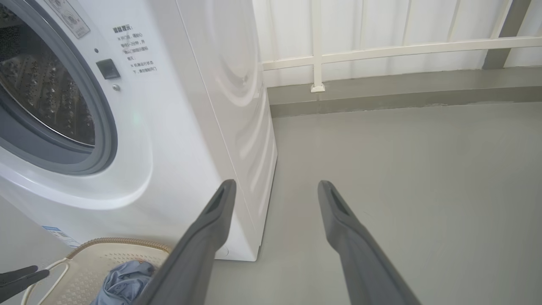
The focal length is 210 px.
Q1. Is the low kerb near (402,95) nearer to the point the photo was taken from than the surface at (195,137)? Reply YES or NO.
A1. NO.

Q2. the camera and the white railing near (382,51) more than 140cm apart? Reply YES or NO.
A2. NO.

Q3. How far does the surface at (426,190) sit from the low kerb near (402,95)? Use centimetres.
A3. 54.6cm.

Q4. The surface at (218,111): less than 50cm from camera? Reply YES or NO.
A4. YES.

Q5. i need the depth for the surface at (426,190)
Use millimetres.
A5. 594mm.

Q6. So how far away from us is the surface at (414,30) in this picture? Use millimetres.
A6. 895mm.

